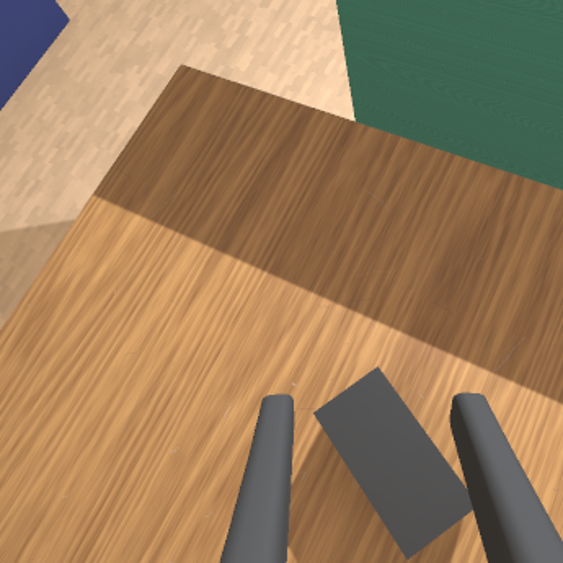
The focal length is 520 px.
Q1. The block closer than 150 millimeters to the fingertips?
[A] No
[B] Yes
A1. A

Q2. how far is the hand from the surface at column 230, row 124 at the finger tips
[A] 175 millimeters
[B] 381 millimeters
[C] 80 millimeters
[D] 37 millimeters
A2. B

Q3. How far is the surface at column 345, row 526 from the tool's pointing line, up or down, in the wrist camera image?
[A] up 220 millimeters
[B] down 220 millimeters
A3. B

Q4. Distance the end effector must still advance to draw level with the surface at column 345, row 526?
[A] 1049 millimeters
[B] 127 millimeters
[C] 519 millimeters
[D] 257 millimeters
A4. B

